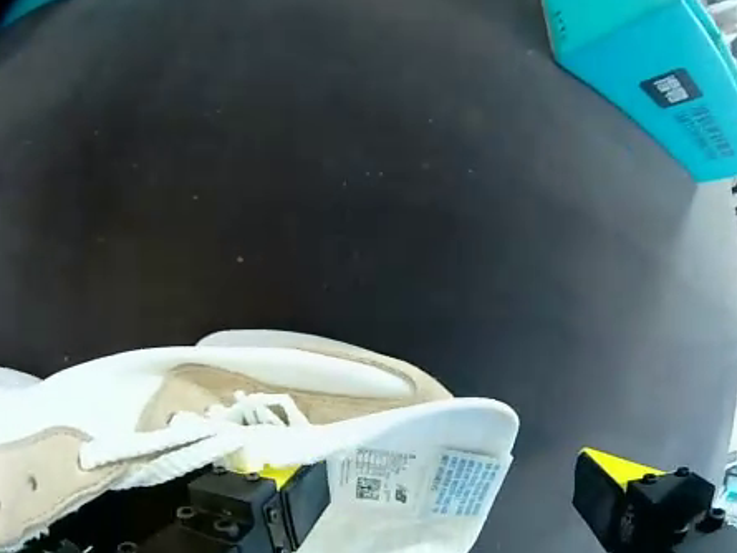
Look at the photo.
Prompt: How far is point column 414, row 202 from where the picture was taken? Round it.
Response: The camera is separated from point column 414, row 202 by 0.19 m.

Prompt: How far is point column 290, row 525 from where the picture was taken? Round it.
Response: The camera is separated from point column 290, row 525 by 0.08 m.

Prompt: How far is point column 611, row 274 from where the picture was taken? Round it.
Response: The camera is separated from point column 611, row 274 by 0.24 m.

